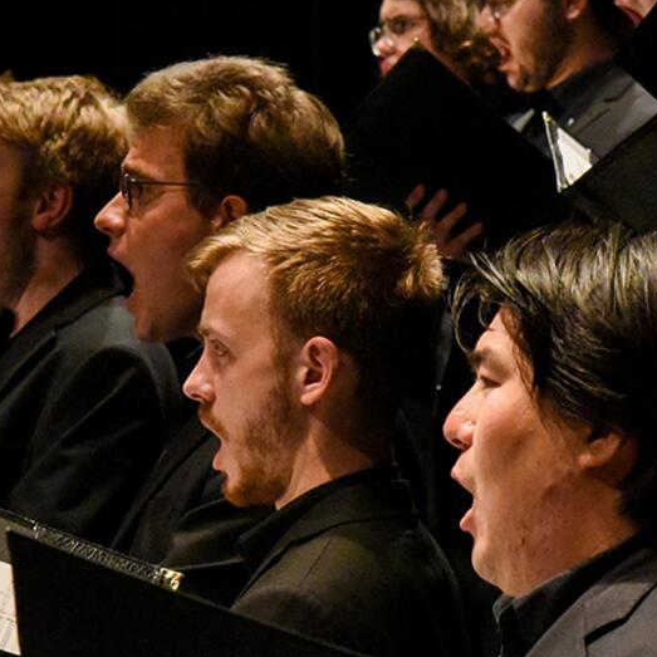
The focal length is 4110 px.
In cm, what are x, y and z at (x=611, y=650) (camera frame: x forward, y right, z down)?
(366, 25, 29)

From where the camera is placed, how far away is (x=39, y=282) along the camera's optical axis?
23.7ft

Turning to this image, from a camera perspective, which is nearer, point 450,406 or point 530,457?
point 530,457

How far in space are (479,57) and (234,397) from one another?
12.4 ft

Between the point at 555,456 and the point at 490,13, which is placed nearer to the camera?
the point at 555,456

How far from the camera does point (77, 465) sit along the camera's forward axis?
6.21m

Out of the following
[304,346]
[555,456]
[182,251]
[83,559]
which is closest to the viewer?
[83,559]

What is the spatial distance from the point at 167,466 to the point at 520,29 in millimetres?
2220

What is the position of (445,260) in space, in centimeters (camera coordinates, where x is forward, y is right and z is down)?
(636, 18, -10)

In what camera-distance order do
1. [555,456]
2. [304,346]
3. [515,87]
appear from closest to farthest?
[555,456], [304,346], [515,87]

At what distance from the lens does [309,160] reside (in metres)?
6.39

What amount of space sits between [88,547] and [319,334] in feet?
1.54

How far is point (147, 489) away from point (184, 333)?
415 mm

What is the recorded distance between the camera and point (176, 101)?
6446mm

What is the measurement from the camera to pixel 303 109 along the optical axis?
6433mm

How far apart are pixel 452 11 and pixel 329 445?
3.78 meters

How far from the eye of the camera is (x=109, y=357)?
6467 millimetres

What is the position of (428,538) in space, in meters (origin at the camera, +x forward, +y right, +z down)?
(4.77, 0.12, 0.24)

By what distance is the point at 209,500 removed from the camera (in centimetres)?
558

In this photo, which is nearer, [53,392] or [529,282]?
[529,282]

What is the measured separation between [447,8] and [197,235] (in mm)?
2319

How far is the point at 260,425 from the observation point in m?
4.90

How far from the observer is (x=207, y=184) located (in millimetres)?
6356
